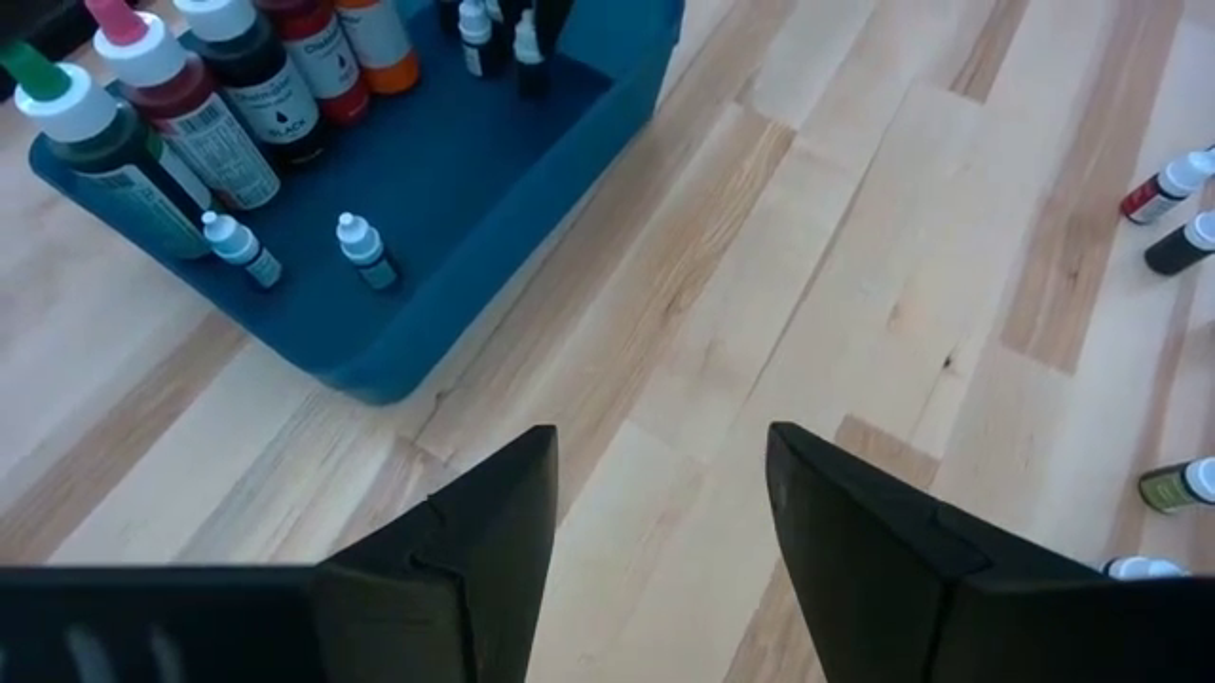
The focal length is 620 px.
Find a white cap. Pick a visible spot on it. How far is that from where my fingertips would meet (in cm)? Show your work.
Where the fingertips would meet: pixel (668, 454), depth ≈ 11.0 cm
White cap: pixel (78, 114), depth ≈ 23.1 cm
Ahead = object depth - fingertip depth = 23.1 - 11.0 = 12.1 cm
Right of the fingertips ≈ -21.3 cm
Down from the fingertips ≈ -10.7 cm
Distance = √(ahead² + right² + down²) = √(12.1² + (-21.3)² + (-10.7)²) = 26.7 cm
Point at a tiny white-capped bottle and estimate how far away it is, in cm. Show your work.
Location: (238, 247)
Edge pixels: (202, 220), (279, 275)
Size in the image = √((279 - 202)² + (275 - 220)²) = 95 px
True size ≈ 4.4 cm
Distance from the camera = focal length · true size / size in the image = 620 · 4.4 / 95 = 28.7 cm
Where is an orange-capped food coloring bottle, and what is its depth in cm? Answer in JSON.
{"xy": [386, 54], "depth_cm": 33.3}
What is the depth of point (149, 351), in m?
0.29
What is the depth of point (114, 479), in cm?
26.7
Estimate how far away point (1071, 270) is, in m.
0.32
